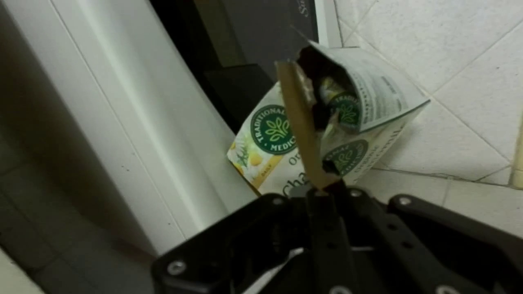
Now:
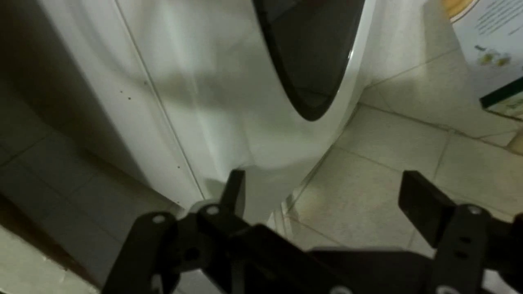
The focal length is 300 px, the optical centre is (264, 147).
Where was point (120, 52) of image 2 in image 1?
[115, 135]
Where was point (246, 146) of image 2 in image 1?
[212, 193]
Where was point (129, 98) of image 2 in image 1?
[127, 169]
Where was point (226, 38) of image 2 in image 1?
[176, 112]
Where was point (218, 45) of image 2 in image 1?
[170, 117]
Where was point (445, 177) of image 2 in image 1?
hidden
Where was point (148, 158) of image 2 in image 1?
[150, 223]
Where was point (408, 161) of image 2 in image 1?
hidden
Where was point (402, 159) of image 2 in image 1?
hidden
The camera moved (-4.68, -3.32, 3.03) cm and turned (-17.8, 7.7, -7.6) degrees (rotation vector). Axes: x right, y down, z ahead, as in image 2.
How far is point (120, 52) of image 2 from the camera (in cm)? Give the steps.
Match in image 1: (115, 135)
Lens distortion: small
Corrected for the turn = (115, 135) rotated by (17.8, -7.7, 7.6) degrees = (56, 5)
Shift in x = 56 − 120 = -64 px
Pixels from centre = 56 − 264 = -208 px
Depth = (focal length × move right − pixels from centre × move ahead) ÷ shift = (300 × (-4.68) − (-208) × 3.03) ÷ (-64) = (-1404 − (-630.24)) ÷ (-64) = -773.76 ÷ (-64) = 12.1 cm
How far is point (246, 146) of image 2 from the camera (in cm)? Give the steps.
Match in image 1: (212, 193)
Lens distortion: small
Corrected for the turn = (212, 193) rotated by (17.8, -7.7, 7.6) degrees = (169, 89)
Shift in x = 169 − 246 = -77 px
Pixels from centre = 169 − 264 = -95 px
Depth = (focal length × move right − pixels from centre × move ahead) ÷ shift = (300 × (-4.68) − (-95) × 3.03) ÷ (-77) = (-1404 − (-287.85)) ÷ (-77) = -1116.15 ÷ (-77) = 14.5 cm
